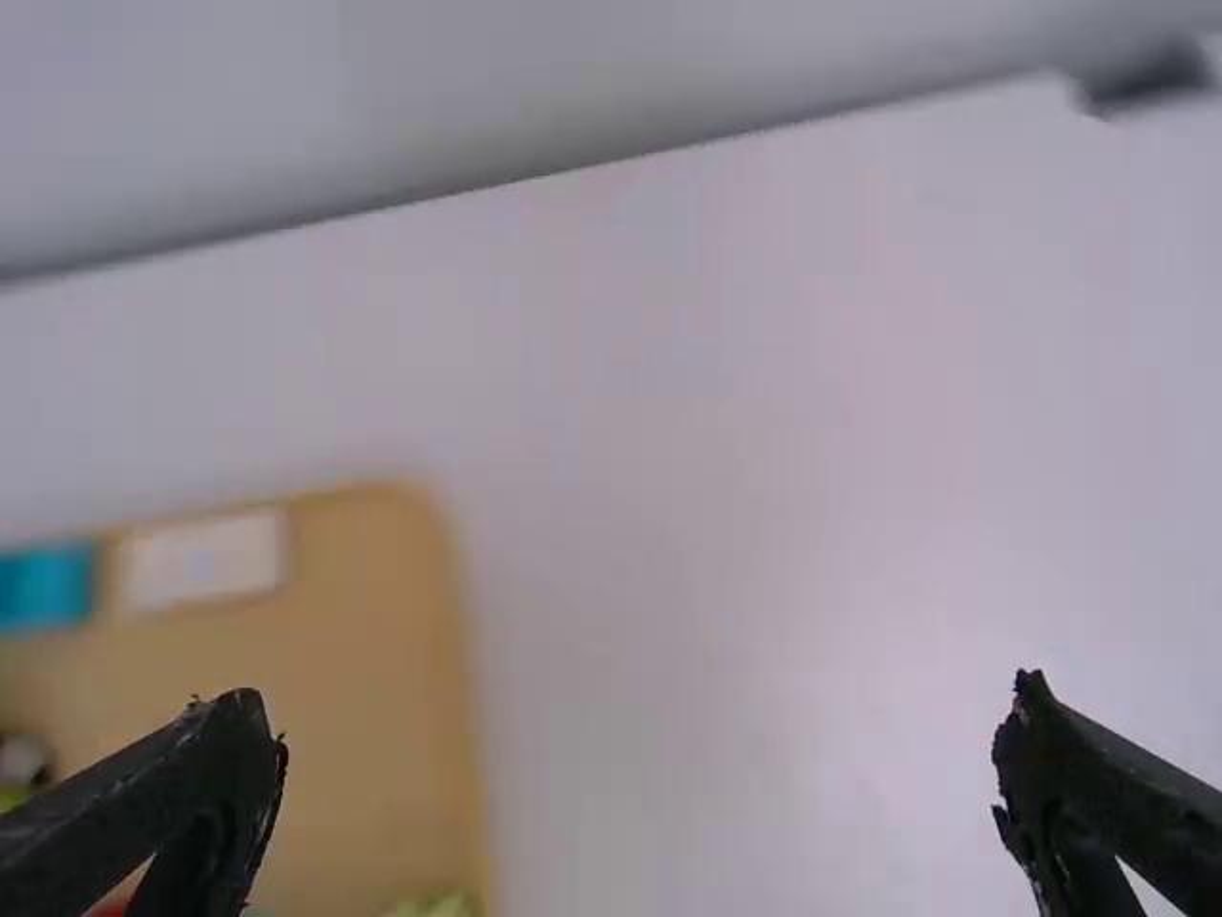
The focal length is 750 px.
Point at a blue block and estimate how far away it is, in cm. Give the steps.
Location: (39, 587)
Opposite edges: (43, 547), (52, 627)
Size in pixels = sqrt((52 - 43)^2 + (627 - 547)^2) = 81 px
Real size ≈ 3.3 cm
Depth = focal length * real size / size in pixels = 750 * 3.3 / 81 = 30.6 cm
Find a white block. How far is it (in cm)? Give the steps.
Location: (197, 558)
Opposite edges: (191, 521), (206, 602)
Size in pixels = sqrt((206 - 191)^2 + (602 - 521)^2) = 82 px
Real size ≈ 3.5 cm
Depth = focal length * real size / size in pixels = 750 * 3.5 / 82 = 32.0 cm
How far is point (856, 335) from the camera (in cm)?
32.8
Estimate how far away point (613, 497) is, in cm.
31.7
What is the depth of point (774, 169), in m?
0.351
